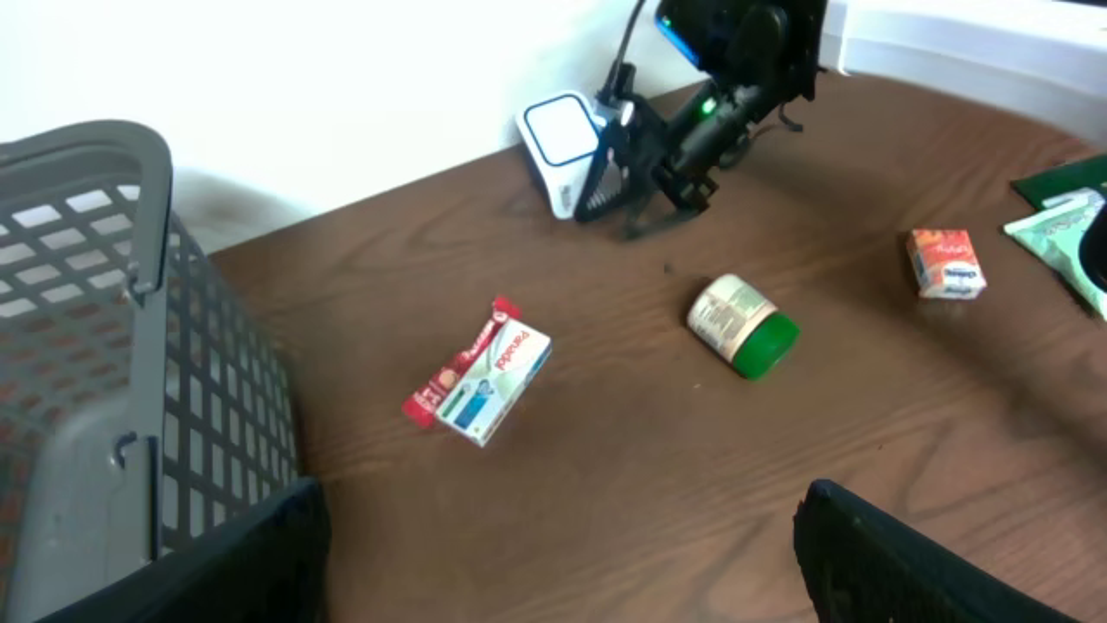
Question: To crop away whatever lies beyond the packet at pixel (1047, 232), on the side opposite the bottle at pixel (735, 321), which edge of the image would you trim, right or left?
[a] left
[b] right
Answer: b

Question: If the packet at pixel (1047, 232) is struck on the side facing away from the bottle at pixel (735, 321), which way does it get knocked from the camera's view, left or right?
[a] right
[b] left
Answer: b

